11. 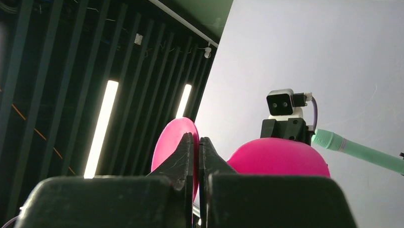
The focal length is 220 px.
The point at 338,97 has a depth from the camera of 0.75 m.
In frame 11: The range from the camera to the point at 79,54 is 1.64 m.
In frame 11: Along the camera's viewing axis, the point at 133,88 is 2.02 m out.
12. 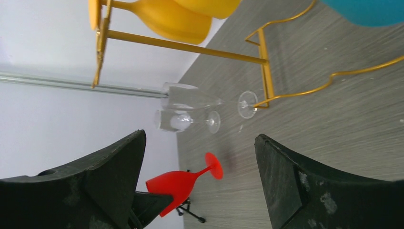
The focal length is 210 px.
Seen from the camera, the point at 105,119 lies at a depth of 0.87 m.
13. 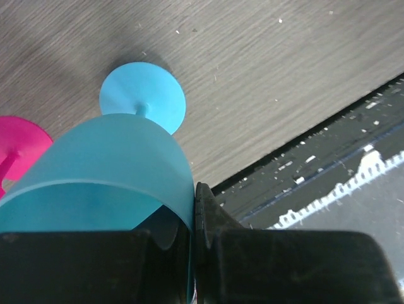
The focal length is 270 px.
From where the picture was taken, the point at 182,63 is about 0.25 m away.
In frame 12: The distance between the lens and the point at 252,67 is 0.50 m.
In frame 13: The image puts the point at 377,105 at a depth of 0.32 m.
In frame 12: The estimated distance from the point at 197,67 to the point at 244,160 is 0.41 m.
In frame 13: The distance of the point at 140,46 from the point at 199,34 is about 0.05 m.
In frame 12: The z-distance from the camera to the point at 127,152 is 0.12 m.
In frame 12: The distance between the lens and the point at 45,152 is 0.72 m.
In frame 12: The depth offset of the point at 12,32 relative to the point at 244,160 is 0.09 m.
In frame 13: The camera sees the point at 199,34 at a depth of 0.24 m.
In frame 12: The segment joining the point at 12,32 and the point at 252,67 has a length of 0.69 m.
